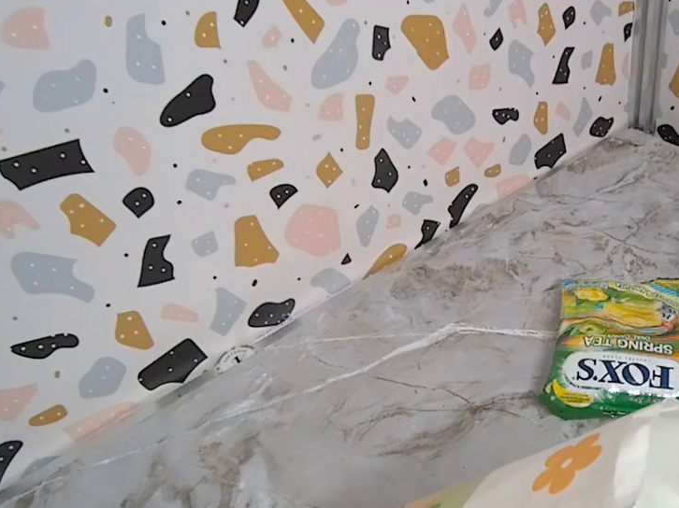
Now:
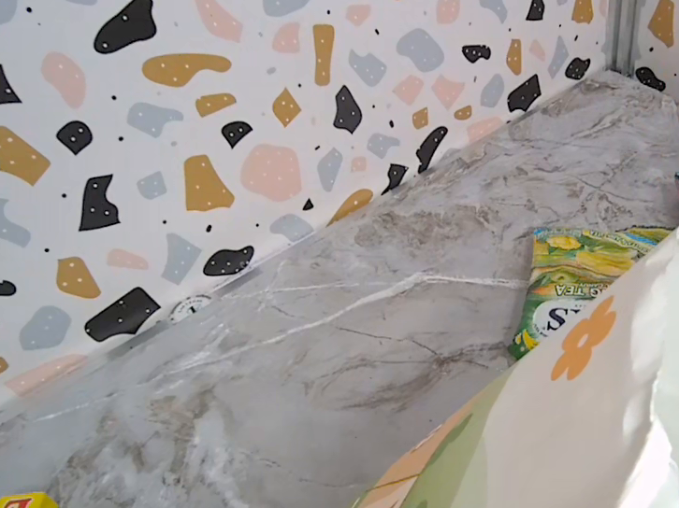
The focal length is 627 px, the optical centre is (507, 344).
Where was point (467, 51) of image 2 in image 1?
[497, 114]
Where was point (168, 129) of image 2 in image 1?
[222, 192]
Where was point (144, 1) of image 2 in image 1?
[205, 79]
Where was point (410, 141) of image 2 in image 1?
[442, 198]
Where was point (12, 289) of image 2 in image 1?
[75, 342]
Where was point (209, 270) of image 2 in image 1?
[253, 322]
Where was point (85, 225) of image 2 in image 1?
[143, 281]
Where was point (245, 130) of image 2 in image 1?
[291, 191]
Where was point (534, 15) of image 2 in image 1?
[560, 79]
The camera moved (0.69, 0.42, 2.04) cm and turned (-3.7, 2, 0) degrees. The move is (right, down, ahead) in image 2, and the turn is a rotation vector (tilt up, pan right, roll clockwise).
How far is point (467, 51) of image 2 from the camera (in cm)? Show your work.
Same point in image 1: (497, 114)
Lens distortion: small, but non-square pixels can throw off triangulation
Depth by eye ≈ 67.7 cm
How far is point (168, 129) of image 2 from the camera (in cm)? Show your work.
Same point in image 1: (222, 192)
Lens distortion: small, but non-square pixels can throw off triangulation
Depth by eye ≈ 50.1 cm
